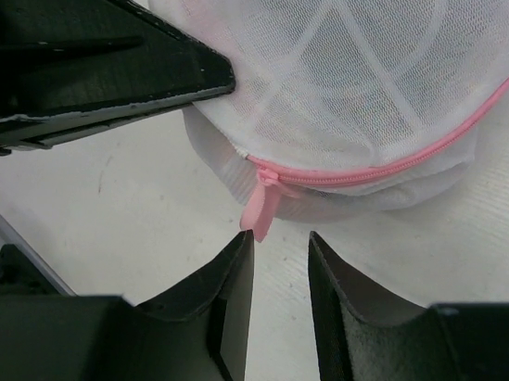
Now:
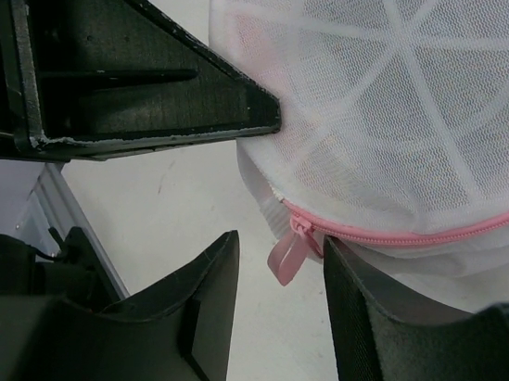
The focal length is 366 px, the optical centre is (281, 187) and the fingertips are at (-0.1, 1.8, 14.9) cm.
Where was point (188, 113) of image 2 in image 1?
[142, 81]
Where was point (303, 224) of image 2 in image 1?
[271, 176]
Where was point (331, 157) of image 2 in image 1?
[286, 109]
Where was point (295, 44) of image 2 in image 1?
[236, 4]
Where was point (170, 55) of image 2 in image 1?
[112, 22]
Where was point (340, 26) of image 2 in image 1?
out of view
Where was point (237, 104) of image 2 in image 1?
[190, 67]
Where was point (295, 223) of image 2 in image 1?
[262, 177]
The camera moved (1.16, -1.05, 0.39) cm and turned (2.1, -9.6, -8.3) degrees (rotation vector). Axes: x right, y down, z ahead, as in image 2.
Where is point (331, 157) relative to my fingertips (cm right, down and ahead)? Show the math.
In image 1: (286, 109)
Lens distortion: small
With the camera's turn undone = (286, 109) rotated by (-2.1, 9.6, 8.3) degrees = (358, 128)
Disparity in y = 128 - 157 = -29 px
Pixels from centre = 128 - 187 = -59 px
Depth = (focal length * move down - pixels from centre * move ahead) / disparity = (366 * (-1.05) - (-59) * 0.39) / (-29) = (-384.3 - (-23.01)) / (-29) = -361.29 / (-29) = 12.5 cm
Right of the camera = (x - centre x) * depth / focal length = (331 - 281) * 12.5 / 366 = 1.7 cm
Down from the camera = (y - centre y) * depth / focal length = (157 - 187) * 12.5 / 366 = -1.0 cm
From the fingertips = (right, down, depth) - fingertips = (1.7, -1.0, 12.5) - (-0.1, 1.8, 14.9) = (1.8, -2.8, -2.4) cm
Between the fingers? no
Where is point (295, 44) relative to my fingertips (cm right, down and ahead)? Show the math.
In image 1: (236, 4)
Lens distortion: small
With the camera's turn undone = (236, 4) rotated by (-2.1, 9.6, 8.3) degrees = (323, 20)
Disparity in x = 323 - 295 = 28 px
Pixels from centre = 323 - 281 = 42 px
Depth = (focal length * move right - pixels from centre * move ahead) / disparity = (366 * 1.16 - 42 * 0.39) / 28 = (424.56 - 16.38) / 28 = 408.18 / 28 = 14.6 cm
Right of the camera = (x - centre x) * depth / focal length = (295 - 281) * 14.6 / 366 = 0.6 cm
Down from the camera = (y - centre y) * depth / focal length = (44 - 187) * 14.6 / 366 = -5.7 cm
From the fingertips = (right, down, depth) - fingertips = (0.6, -5.7, 14.6) - (-0.1, 1.8, 14.9) = (0.7, -7.5, -0.3) cm
Between the fingers? no
